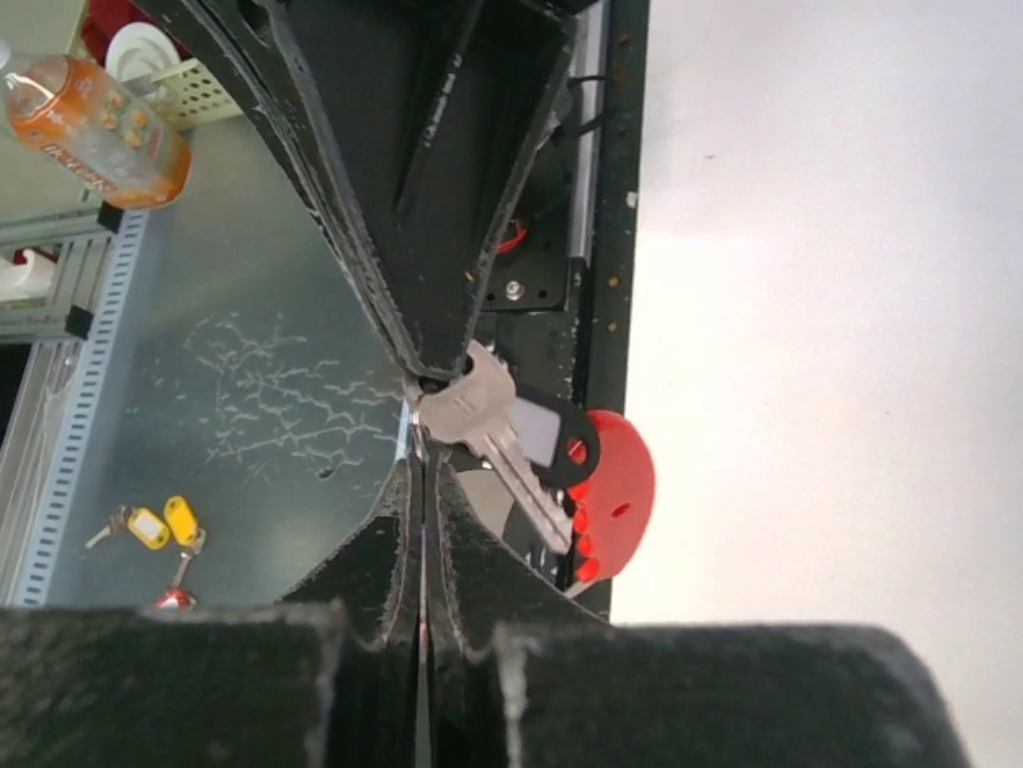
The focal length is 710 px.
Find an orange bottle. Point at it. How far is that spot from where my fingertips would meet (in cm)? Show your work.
Where the fingertips would meet: at (424, 472), depth ≈ 14.9 cm
Orange bottle: at (77, 115), depth ≈ 60.5 cm
Forward = object depth - fingertip depth = 60.5 - 14.9 = 45.6 cm
Right of the fingertips ≈ -30.5 cm
Down from the fingertips ≈ -25.6 cm
Total distance = √(forward² + right² + down²) = √(45.6² + (-30.5)² + (-25.6)²) = 60.5 cm
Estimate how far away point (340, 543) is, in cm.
52.3
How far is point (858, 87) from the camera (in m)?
0.474
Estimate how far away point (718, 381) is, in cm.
45.6
